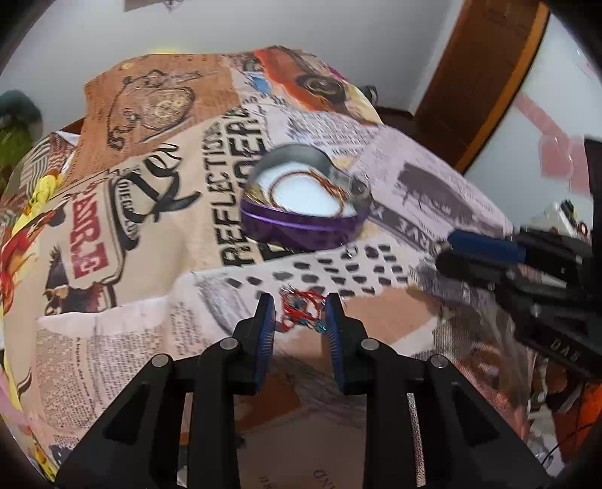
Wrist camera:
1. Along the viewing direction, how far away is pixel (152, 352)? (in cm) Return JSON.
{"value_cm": 11.0}
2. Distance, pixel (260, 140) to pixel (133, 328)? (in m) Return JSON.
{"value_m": 0.221}
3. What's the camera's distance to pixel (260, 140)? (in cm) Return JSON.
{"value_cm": 23.9}
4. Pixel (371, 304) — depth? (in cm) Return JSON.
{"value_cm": 14.4}
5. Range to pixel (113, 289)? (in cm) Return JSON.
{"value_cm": 13.3}
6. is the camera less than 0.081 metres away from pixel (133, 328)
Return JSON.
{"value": false}
